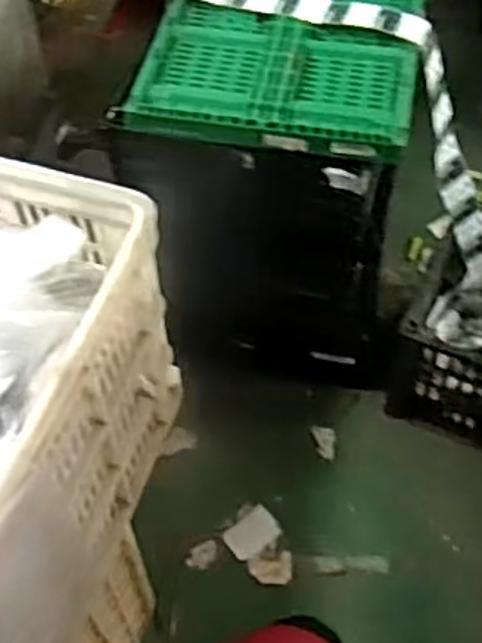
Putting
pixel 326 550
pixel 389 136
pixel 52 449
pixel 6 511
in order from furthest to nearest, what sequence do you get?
1. pixel 326 550
2. pixel 389 136
3. pixel 52 449
4. pixel 6 511

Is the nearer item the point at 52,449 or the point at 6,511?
the point at 6,511

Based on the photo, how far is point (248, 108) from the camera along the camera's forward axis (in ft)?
3.837

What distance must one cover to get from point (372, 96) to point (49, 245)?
661 millimetres

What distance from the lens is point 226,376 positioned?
5.077 ft

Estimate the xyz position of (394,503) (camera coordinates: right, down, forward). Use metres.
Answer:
(0.276, 0.327, 1.490)

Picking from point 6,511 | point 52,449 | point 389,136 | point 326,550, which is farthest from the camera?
point 326,550

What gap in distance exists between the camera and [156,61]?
4.004 ft

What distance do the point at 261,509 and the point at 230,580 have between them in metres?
0.130

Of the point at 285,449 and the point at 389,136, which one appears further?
the point at 285,449

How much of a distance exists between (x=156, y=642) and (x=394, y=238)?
99.0cm

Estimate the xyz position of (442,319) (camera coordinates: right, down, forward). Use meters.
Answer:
(0.402, -0.006, 1.632)

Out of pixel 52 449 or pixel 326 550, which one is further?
pixel 326 550

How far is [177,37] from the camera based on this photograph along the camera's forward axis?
125.7cm

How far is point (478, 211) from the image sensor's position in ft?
4.902

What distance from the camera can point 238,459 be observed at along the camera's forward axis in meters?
1.553

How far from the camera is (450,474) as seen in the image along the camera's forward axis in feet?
4.853

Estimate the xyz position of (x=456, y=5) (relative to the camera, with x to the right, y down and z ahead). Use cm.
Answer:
(68.1, -100.3, 256.3)

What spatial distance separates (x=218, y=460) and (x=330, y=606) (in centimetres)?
32.4

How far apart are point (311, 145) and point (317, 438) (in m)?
0.638

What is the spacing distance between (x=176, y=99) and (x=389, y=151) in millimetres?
316

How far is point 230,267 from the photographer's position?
150.1 cm

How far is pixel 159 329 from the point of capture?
79.0cm
